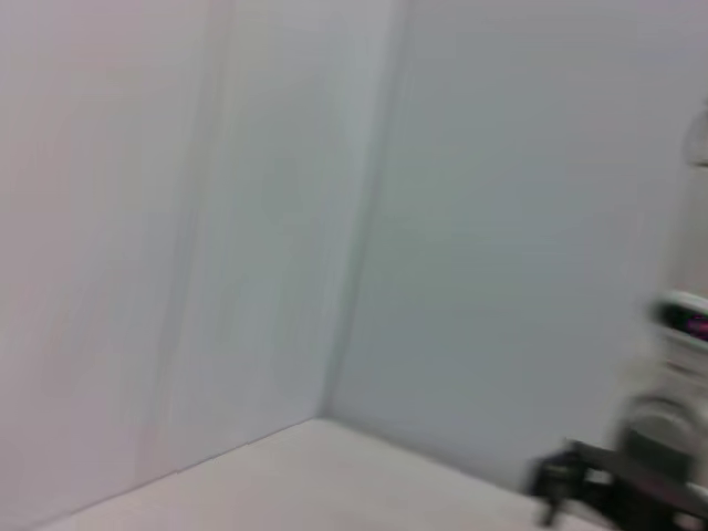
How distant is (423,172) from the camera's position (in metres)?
0.865

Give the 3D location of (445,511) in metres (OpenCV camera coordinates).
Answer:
(0.103, 0.255, 0.711)

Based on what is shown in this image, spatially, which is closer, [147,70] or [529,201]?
[147,70]

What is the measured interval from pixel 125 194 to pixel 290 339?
0.323m

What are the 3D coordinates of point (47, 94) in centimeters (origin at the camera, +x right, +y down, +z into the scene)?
(-18.2, -10.6, 41.5)

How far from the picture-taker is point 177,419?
0.612 meters

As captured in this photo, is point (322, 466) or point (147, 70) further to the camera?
point (322, 466)

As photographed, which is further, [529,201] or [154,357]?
[529,201]

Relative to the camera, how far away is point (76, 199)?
1.470ft

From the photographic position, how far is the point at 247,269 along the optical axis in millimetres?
652

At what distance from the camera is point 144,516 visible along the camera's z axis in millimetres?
554

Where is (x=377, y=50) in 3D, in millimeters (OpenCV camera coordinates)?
(37, -259, 801)

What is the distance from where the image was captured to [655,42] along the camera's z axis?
2.557 feet

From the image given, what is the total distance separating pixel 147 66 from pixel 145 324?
0.197m

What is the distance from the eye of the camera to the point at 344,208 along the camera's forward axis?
81.3 cm

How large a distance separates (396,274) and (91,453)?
1.517 ft

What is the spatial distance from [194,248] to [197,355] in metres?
0.105

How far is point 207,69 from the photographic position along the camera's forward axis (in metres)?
0.542

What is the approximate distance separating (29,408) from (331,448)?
1.378ft

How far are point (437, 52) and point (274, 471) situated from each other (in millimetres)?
543

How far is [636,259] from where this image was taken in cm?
78.9
